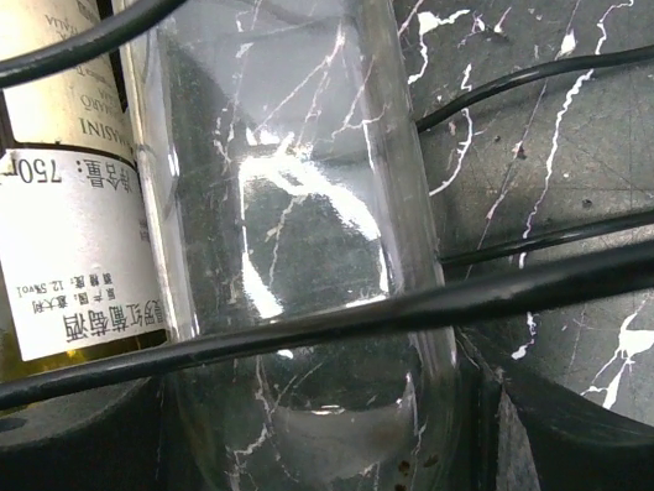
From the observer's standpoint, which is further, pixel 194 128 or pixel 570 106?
pixel 570 106

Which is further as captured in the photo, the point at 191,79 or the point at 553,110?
the point at 553,110

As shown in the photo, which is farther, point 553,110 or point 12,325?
point 553,110

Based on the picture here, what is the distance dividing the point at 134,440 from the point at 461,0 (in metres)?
0.142

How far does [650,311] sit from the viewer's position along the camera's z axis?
0.452ft

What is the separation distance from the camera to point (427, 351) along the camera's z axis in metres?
0.110

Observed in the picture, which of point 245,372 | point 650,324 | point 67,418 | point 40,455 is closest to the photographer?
point 40,455

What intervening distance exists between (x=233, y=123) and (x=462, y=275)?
7.7cm

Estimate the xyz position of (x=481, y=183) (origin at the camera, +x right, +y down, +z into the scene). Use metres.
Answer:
(0.045, -0.018, 0.152)

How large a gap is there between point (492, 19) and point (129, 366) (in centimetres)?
12.9

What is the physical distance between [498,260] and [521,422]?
0.275 feet

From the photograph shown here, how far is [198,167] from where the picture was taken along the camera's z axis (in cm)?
12.3

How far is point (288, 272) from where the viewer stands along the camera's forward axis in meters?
0.117

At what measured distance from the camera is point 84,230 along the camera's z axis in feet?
0.416

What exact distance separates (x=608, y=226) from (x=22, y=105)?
14.7 centimetres

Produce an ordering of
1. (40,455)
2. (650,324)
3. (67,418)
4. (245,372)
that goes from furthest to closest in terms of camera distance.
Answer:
(650,324) → (245,372) → (67,418) → (40,455)

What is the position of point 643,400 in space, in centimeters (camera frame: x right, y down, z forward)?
(8.7, 4.2, 13.9)

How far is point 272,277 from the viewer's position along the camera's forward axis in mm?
117

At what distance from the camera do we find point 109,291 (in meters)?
0.129

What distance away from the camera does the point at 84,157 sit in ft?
0.430

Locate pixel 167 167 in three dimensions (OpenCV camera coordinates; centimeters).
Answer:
(-3.6, -1.7, 12.5)

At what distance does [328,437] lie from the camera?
0.109 meters
